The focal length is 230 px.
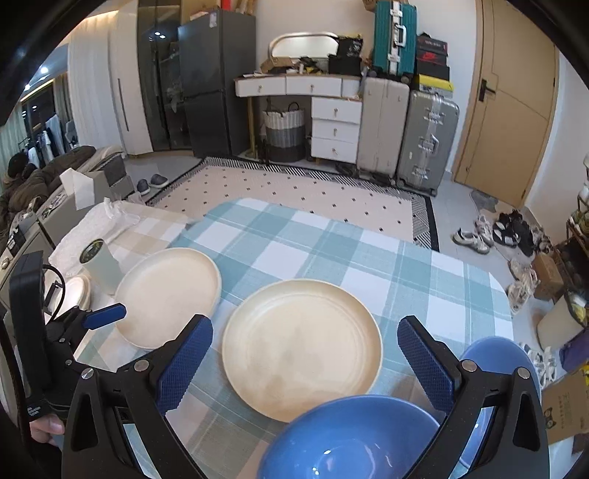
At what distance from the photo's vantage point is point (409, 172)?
1593 millimetres

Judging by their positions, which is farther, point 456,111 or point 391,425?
point 456,111

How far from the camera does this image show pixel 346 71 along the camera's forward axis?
1262 millimetres

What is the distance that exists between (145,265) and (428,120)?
5.855ft

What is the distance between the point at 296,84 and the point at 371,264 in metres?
1.659

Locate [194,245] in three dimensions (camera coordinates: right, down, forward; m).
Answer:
(-0.244, -0.021, 0.454)

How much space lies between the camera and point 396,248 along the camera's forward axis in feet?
1.496

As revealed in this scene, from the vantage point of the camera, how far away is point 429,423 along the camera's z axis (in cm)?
14.5

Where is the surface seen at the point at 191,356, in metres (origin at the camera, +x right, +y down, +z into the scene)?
(-0.049, 0.043, 0.080)

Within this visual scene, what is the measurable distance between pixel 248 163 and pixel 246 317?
1933mm

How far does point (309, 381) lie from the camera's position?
0.868ft

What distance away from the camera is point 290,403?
241mm

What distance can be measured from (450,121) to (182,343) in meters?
1.839

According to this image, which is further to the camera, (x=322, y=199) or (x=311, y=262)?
(x=322, y=199)

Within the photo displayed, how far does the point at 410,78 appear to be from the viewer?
114.6 cm

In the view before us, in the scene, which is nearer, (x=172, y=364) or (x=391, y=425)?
(x=172, y=364)

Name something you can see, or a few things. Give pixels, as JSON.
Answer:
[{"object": "white canister", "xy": [99, 264]}]

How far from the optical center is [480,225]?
132.5 cm
